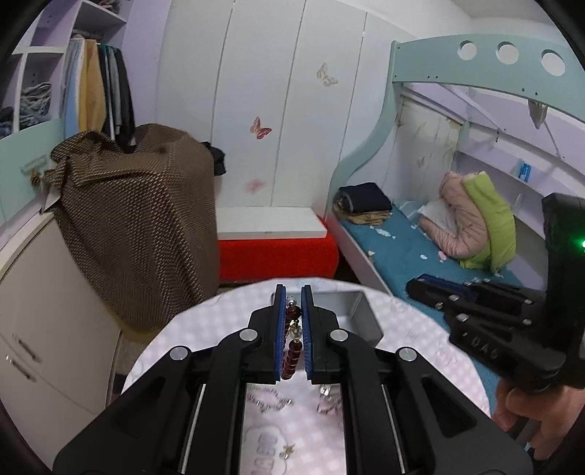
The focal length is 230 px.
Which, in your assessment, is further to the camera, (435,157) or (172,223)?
(435,157)

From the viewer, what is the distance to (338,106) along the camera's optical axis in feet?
3.826

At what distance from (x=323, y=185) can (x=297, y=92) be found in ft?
2.012

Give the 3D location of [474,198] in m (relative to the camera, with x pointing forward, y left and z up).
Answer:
(0.981, -1.054, 0.214)

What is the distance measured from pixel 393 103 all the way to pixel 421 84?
0.297 metres

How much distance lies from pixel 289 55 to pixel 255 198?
896 millimetres

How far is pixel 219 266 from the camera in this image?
109.3 cm

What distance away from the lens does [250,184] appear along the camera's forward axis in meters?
1.320

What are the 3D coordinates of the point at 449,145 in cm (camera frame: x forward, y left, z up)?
(143.8, -131.4, 75.3)

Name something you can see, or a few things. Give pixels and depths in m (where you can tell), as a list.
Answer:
- dark red bead bracelet [293,344]
- box [360,316]: 0.325 m

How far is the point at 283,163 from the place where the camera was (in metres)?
1.297

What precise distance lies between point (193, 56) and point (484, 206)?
1.815 metres

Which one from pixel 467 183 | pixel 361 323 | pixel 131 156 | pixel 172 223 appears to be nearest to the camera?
pixel 361 323

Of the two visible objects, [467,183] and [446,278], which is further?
[467,183]

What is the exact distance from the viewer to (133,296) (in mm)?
636

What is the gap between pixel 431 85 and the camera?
43.20 inches

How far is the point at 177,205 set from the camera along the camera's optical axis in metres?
0.554

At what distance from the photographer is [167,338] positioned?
274 mm
